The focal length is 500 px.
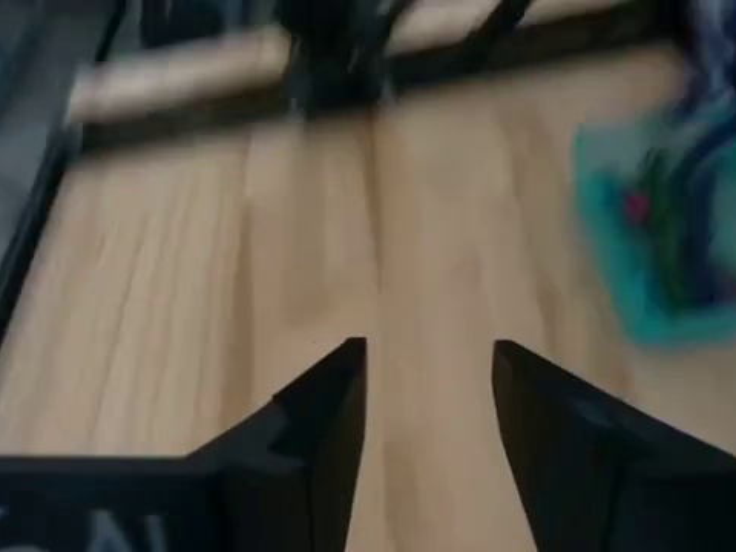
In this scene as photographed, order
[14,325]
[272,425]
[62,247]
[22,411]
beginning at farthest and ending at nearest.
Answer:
[62,247] > [14,325] > [22,411] > [272,425]

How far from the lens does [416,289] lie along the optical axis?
1.433 feet

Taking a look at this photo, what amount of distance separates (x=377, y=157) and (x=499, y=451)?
12.62 inches

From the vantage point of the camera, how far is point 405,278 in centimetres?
44.5

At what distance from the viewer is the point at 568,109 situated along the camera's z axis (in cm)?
50.8

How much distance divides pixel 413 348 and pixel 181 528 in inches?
14.86

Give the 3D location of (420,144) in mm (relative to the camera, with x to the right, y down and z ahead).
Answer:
(57, -139, 526)

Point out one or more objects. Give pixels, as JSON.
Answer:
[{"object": "tray", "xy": [735, 261]}]

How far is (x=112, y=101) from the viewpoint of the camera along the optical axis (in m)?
0.67

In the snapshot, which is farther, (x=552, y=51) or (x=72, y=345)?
(x=552, y=51)

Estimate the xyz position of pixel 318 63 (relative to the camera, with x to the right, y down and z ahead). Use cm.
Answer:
(-5.3, -22.9, 54.0)

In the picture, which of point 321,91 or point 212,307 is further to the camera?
point 321,91

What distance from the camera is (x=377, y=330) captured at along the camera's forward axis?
0.42 metres

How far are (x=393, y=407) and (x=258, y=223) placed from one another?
0.24m

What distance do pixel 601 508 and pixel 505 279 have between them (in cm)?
37.2

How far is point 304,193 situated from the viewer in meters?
0.53

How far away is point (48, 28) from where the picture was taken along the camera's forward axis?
275.3 centimetres

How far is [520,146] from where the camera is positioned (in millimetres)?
496
